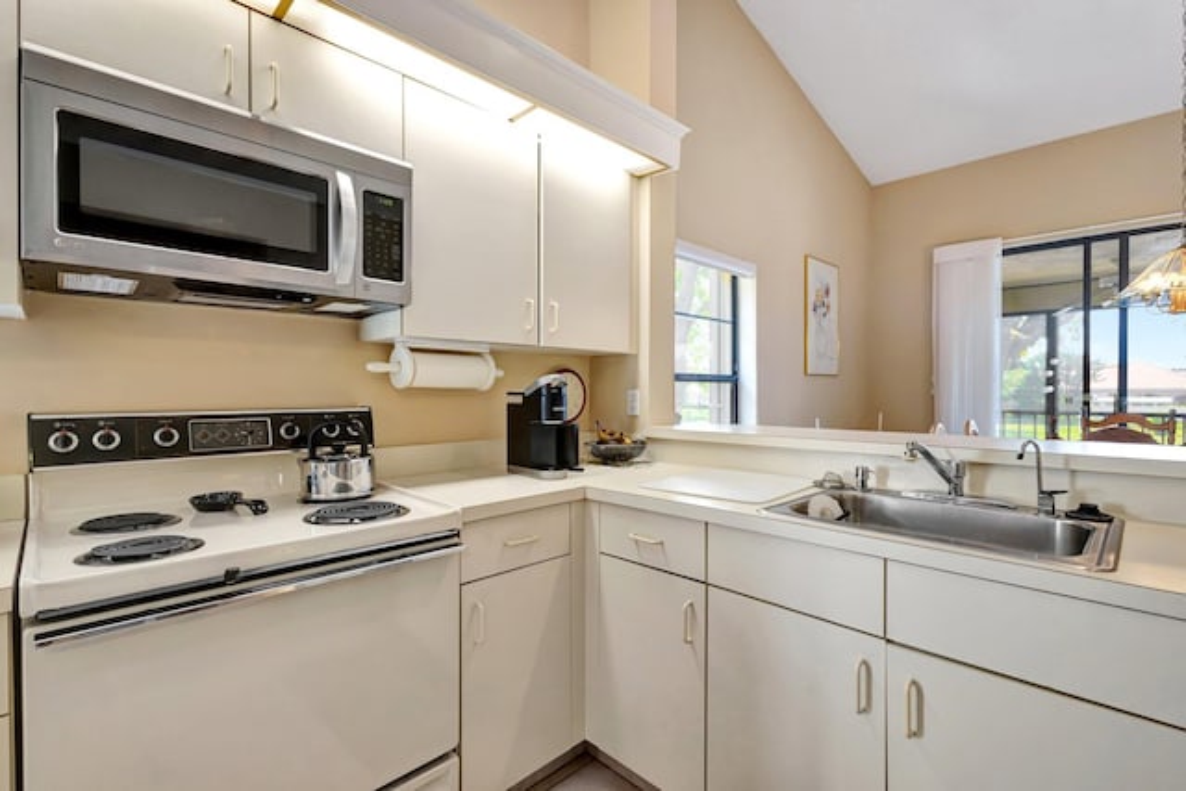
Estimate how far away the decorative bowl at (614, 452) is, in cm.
220.3
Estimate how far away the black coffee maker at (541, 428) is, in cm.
197.4
